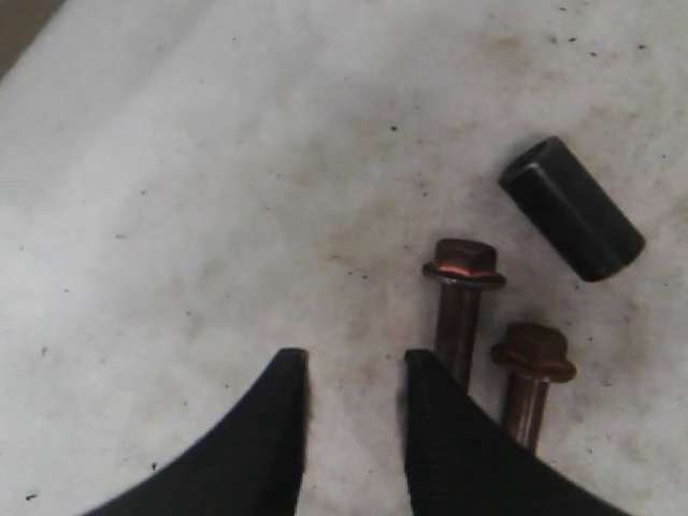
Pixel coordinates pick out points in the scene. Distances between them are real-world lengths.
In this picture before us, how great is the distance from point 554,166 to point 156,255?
0.342 feet

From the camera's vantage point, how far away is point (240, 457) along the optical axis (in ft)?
0.240

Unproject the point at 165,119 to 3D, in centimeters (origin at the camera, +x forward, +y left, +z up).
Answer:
(14.1, 4.8, 3.0)

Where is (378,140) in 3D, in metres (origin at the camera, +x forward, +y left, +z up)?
(0.140, -0.009, 0.025)

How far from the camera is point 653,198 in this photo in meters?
0.140

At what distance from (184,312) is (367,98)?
0.249 ft

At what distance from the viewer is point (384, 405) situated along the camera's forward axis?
14.7cm

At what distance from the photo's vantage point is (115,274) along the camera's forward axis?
145mm

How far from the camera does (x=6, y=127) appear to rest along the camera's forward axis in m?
0.142

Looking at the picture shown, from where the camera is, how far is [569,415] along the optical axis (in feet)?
0.480

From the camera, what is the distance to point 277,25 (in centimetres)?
13.8

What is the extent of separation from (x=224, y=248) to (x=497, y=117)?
80 mm

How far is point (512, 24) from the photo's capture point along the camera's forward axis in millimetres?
137

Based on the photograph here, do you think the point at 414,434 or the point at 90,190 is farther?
the point at 90,190

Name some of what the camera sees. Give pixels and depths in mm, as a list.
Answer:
- bench [192, 160]: 142 mm

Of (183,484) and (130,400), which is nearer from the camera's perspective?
(183,484)

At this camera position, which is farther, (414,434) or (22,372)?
(22,372)

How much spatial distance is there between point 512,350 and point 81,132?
0.125m
